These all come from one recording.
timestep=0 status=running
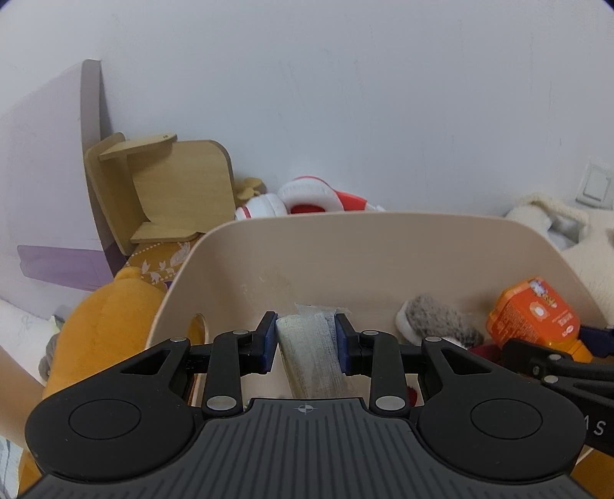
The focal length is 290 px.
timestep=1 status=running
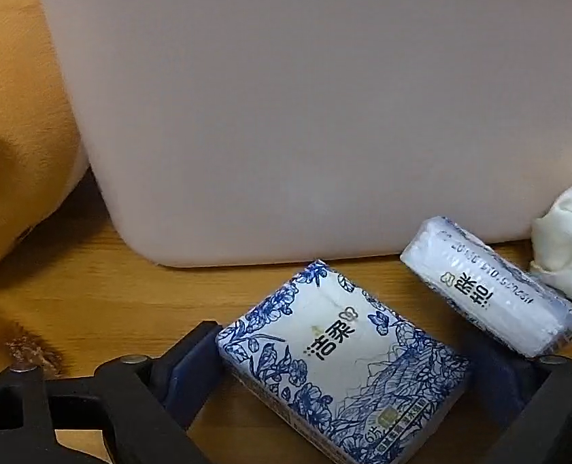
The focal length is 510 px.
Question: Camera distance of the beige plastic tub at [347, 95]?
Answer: Roughly 0.133 meters

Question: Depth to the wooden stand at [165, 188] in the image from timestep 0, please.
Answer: Roughly 0.354 meters

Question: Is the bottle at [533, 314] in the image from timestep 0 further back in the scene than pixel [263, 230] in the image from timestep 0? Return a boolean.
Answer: False

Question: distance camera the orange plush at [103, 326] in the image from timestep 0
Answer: Roughly 0.143 meters

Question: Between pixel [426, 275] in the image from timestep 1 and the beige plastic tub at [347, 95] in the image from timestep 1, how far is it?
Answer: Roughly 0.053 meters

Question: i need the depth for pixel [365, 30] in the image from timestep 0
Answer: Roughly 0.253 meters

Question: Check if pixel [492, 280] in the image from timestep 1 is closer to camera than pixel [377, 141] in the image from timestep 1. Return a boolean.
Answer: True

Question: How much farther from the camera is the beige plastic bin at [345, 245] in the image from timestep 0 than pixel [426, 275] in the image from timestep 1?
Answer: 0.099 meters

